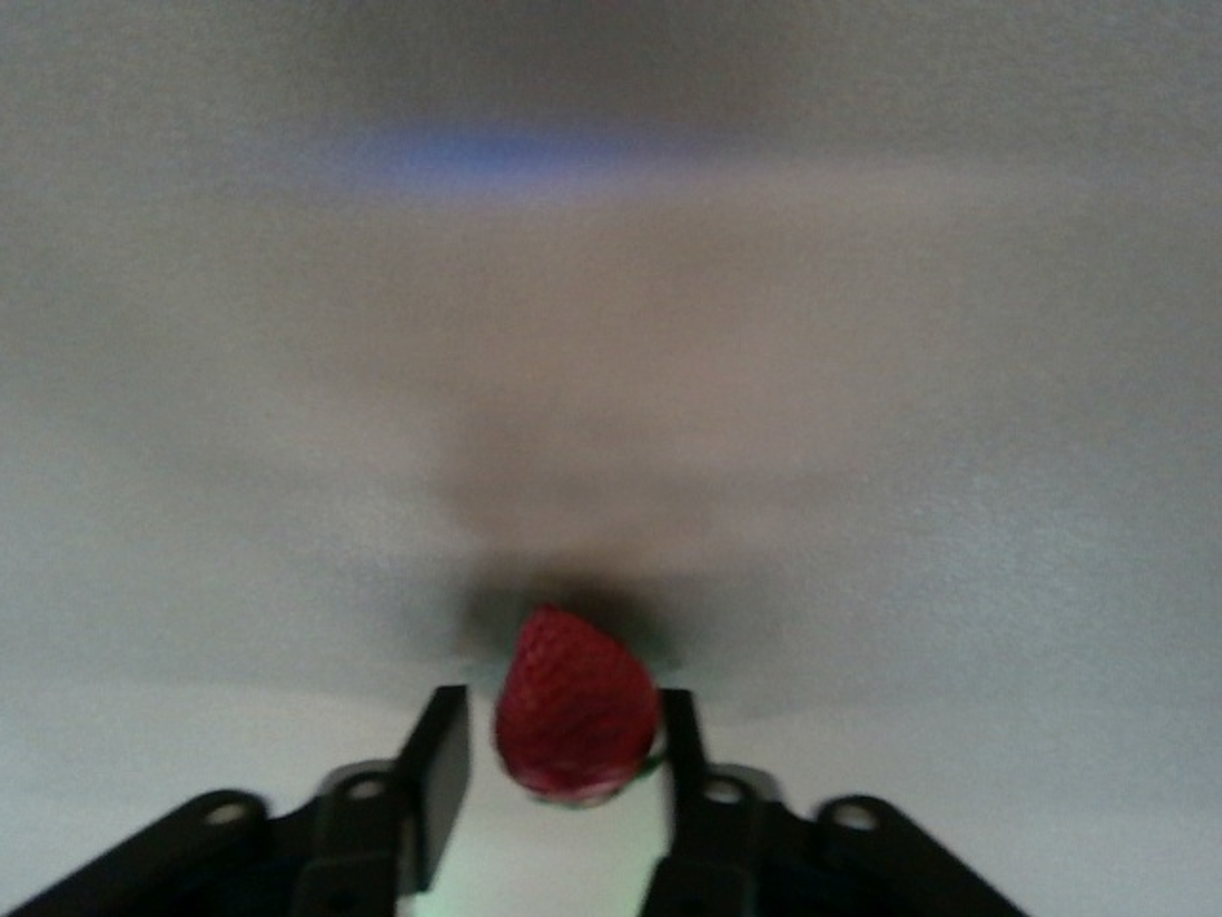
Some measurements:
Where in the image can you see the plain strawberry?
(575, 702)
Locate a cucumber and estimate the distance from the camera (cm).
not in frame
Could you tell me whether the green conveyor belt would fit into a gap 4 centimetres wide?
not in frame
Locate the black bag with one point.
black bag not visible
